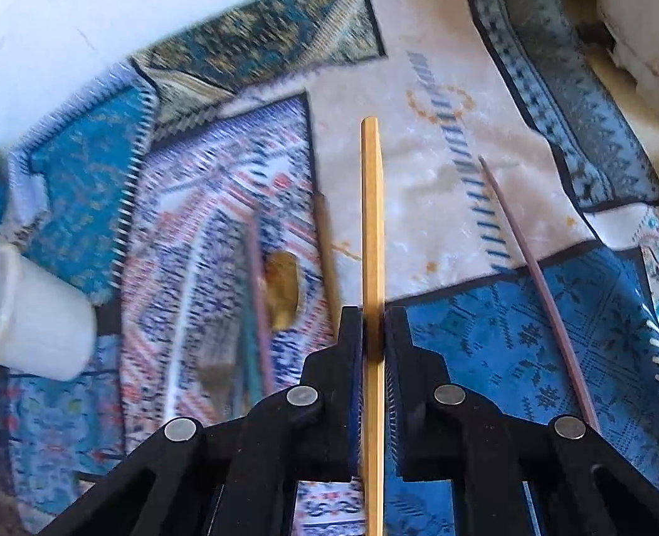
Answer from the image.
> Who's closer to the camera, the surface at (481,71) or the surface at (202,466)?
the surface at (202,466)
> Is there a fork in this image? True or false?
true
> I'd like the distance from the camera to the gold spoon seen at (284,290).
approx. 23.2 centimeters
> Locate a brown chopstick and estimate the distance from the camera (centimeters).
(328,255), 23.9 centimeters
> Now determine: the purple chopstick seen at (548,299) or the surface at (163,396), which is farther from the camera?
the surface at (163,396)
